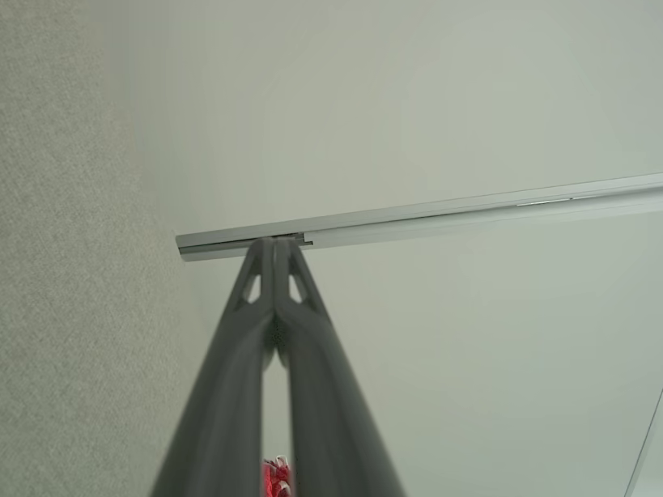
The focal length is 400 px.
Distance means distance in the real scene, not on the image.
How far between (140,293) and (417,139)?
1.716 ft

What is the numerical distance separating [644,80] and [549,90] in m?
0.149

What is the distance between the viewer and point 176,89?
24.18 inches

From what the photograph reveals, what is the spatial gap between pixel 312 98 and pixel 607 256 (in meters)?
0.625

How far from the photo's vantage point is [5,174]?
0.180 m

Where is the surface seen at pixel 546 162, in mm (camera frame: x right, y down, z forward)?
(362, -147, 709)

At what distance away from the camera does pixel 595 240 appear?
2.577 ft

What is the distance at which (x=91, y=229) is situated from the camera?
0.817 ft

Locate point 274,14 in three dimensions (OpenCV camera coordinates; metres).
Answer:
(-0.084, -0.352, 0.574)

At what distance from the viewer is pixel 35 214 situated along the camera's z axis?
19.9cm

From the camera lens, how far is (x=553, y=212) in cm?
75.1

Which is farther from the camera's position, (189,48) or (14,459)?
(189,48)

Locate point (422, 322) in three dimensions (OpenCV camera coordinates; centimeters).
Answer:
(18.5, 15.3, 86.5)

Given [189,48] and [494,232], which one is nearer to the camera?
[189,48]

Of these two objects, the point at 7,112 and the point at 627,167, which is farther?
the point at 627,167

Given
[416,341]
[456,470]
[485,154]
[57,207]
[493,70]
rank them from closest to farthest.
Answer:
[57,207] < [493,70] < [485,154] < [416,341] < [456,470]

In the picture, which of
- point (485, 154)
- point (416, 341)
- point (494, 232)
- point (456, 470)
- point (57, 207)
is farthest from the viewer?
point (456, 470)

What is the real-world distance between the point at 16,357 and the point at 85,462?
8.3 cm

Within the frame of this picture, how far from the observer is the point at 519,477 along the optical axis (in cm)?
111.1

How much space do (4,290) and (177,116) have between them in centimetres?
53.0

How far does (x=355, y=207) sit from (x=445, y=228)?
171mm

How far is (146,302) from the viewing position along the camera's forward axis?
316 mm

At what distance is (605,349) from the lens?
35.71 inches
